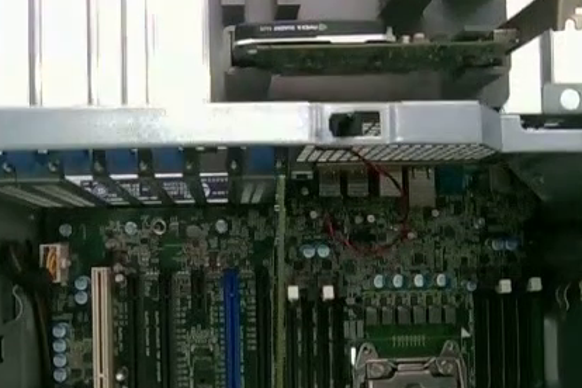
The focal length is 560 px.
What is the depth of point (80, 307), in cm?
35.4
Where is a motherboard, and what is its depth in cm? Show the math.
Pixel: (350, 322)
Opposite edges: (54, 368), (540, 354)
Apparent span = √((540 − 54)² + (368 − 354)²) = 486 px
True span ≈ 31.7 cm
Distance from the camera = focal length × true span / apparent span = 560 × 31.7 / 486 = 36.5 cm
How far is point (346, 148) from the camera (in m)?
0.220
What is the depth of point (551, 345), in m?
0.361
